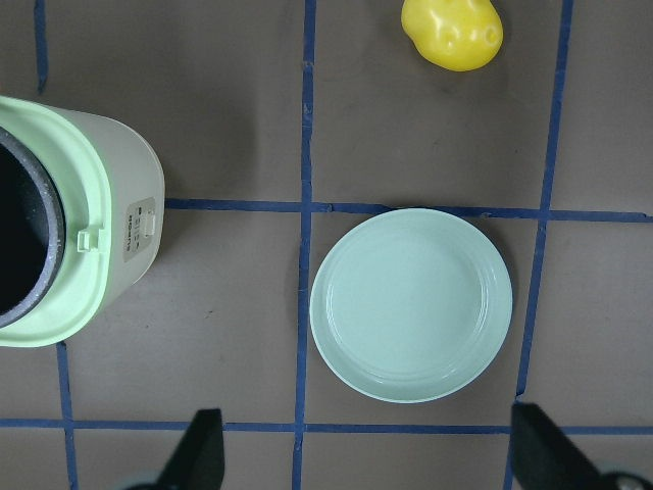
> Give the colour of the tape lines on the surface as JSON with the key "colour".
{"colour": "blue"}
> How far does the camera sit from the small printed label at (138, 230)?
The depth is 360 millimeters.
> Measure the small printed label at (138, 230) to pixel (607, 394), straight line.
~513 millimeters
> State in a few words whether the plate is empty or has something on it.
It is empty.
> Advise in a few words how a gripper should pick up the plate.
Grip it gently by the rim.
